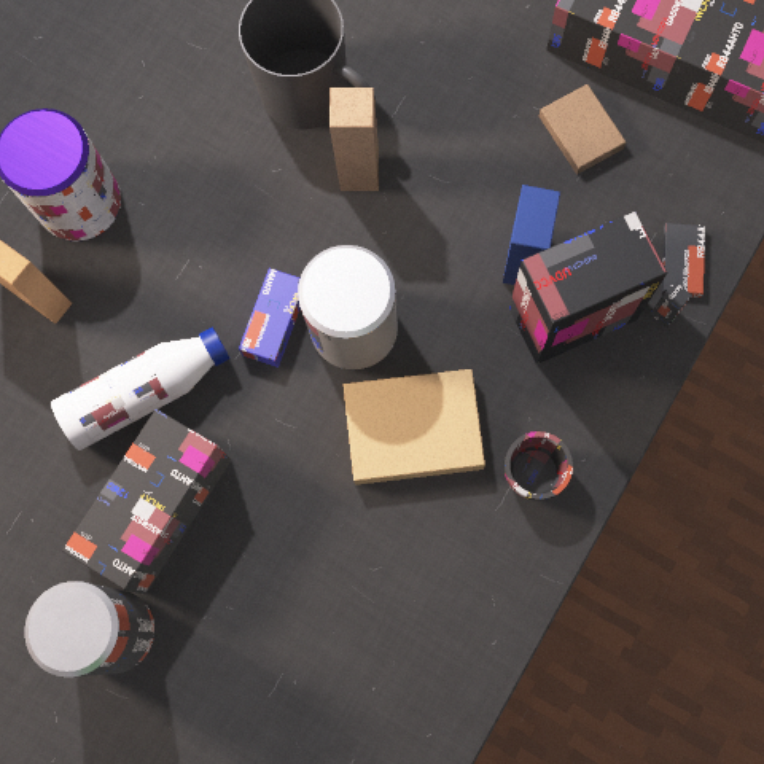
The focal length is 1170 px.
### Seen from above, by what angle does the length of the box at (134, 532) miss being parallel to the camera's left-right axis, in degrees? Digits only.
59

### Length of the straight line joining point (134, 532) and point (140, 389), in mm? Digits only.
120

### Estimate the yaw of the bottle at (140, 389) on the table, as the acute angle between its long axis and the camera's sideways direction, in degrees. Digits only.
29

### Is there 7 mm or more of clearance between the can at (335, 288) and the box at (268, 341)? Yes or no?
Yes.

